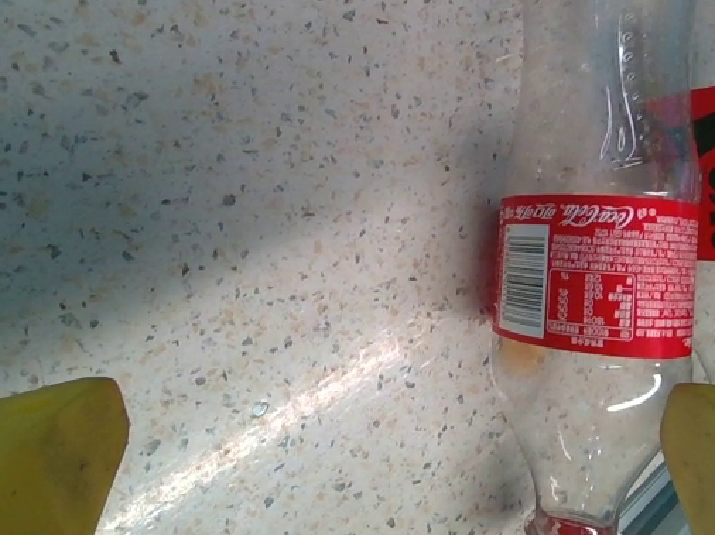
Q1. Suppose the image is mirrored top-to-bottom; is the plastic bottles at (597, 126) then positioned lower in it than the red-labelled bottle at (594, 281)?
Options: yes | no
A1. yes

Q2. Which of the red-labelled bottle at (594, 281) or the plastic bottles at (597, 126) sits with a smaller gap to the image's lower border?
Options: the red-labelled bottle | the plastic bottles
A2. the red-labelled bottle

